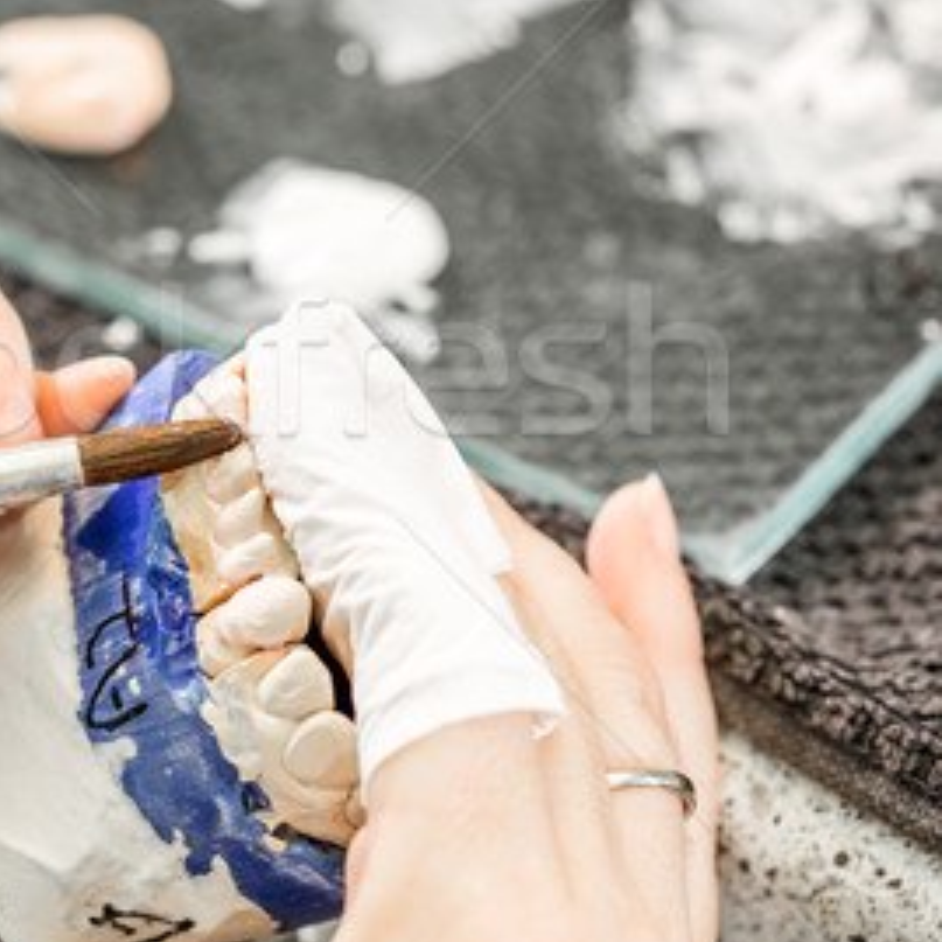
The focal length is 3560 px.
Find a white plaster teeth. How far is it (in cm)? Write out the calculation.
Pixel: (260, 632)
Edges: (194, 390), (316, 835)
Size in pixels = √((316 - 194)² + (835 - 390)²) = 461 px
Real size ≈ 4.5 cm
Distance from the camera = focal length × real size / size in pixels = 3560 × 4.5 / 461 = 34.8 cm
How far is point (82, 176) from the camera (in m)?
0.457
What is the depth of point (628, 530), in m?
0.395
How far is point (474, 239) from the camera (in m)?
0.447
